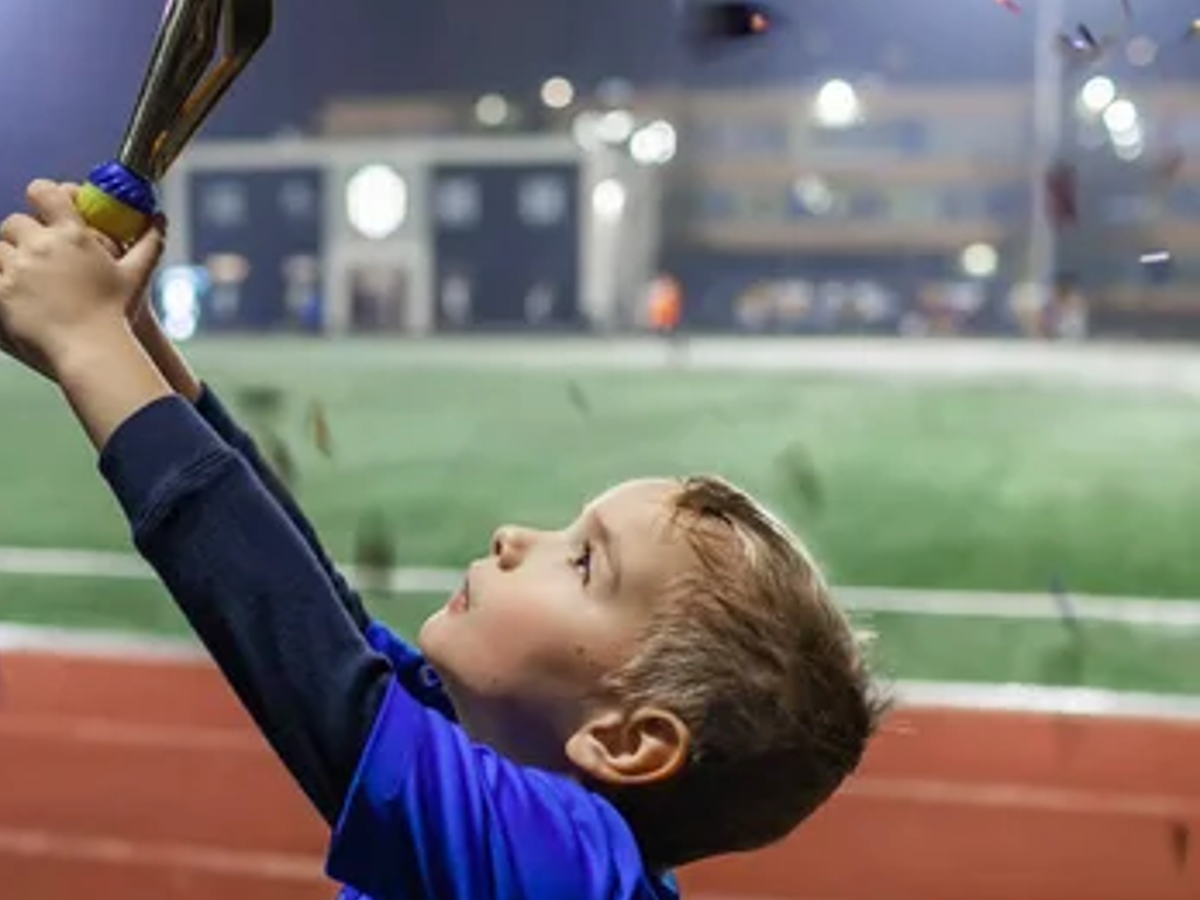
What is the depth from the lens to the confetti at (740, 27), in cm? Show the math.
Opposite edges: (686, 32), (783, 20)
Physical span parallel to the image plane ≈ 9.9 cm
Span in the image = √((783 − 686)² + (32 − 20)²) = 98 px
Focal length ≈ 1950 px
Distance from the camera = focal length × physical span / span in the image = 1950 × 9.9 / 98 = 197.0 cm
